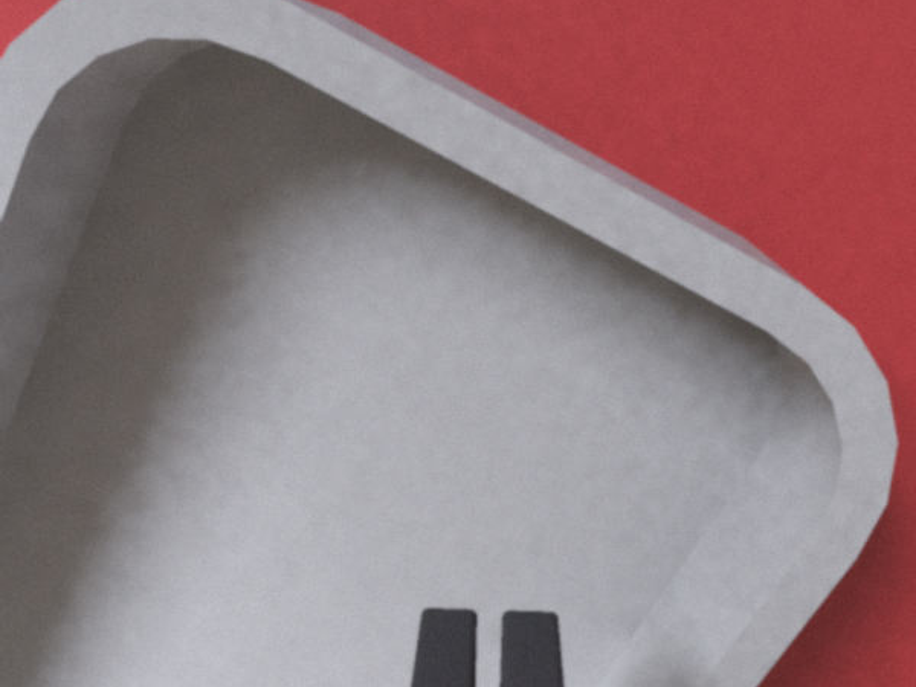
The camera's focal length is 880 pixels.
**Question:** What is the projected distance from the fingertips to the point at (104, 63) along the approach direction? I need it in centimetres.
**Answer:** Approx. 2.2 centimetres.

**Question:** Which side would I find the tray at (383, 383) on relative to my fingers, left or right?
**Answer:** Left.

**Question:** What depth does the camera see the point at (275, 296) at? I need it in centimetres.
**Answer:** Approx. 13.8 centimetres.

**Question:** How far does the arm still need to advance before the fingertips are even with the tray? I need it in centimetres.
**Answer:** Approx. 4.3 centimetres.

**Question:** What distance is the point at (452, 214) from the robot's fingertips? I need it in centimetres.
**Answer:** Approx. 6.4 centimetres.

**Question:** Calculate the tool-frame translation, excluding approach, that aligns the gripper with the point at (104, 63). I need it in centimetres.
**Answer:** Left by 4.7 centimetres / up by 6.9 centimetres.

